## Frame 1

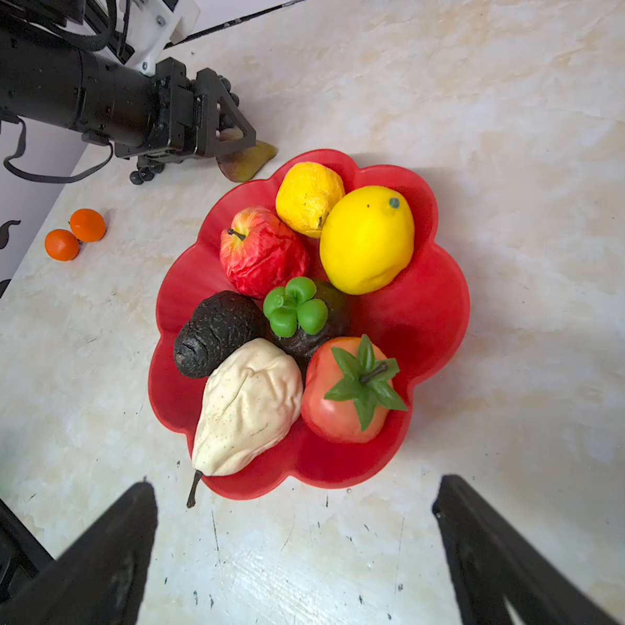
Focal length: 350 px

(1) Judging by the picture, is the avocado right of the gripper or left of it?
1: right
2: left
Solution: 2
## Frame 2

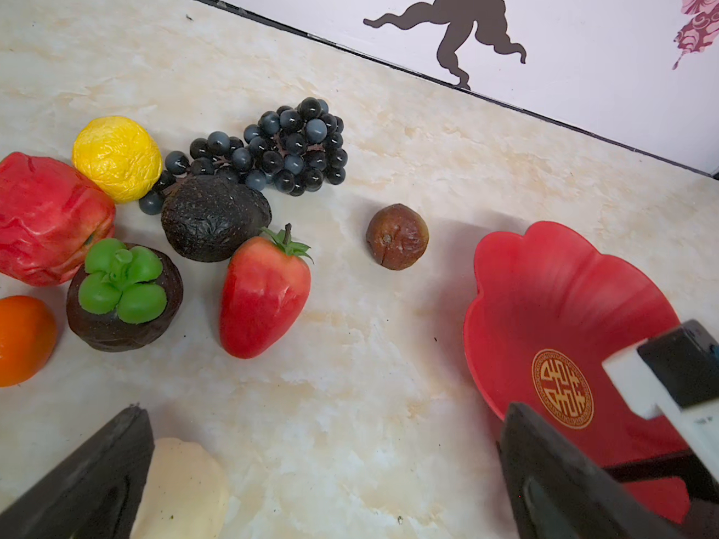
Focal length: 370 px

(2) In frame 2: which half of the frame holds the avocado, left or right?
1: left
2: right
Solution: 1
